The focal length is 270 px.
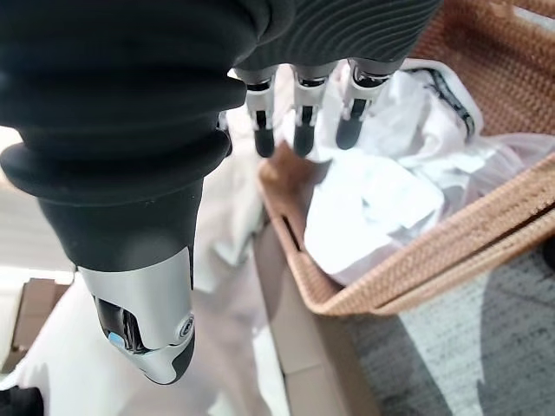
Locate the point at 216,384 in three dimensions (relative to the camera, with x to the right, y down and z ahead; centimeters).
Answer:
(-5.9, 19.5, 32.8)

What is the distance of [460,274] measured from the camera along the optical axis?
0.36 metres

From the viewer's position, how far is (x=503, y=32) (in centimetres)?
33.5

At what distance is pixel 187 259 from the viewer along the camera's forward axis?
2.74 inches

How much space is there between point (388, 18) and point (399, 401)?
551 mm

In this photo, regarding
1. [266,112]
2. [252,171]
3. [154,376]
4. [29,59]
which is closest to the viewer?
[29,59]

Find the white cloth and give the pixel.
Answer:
(373, 209)

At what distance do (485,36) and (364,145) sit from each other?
22.2cm

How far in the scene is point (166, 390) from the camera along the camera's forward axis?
307 millimetres

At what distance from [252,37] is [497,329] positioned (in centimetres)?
52.4

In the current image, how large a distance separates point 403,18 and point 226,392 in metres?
0.37

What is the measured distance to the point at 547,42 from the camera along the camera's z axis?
289 mm

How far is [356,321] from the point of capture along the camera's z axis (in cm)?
53.7

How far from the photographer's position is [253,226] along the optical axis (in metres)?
0.47

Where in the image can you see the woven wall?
[452, 250]

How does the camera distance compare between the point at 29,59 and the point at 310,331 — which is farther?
the point at 310,331

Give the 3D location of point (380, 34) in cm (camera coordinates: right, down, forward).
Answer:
(3.6, -5.9, 8.8)

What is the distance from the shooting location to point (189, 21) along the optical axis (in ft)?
0.15

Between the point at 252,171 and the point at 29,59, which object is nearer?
the point at 29,59
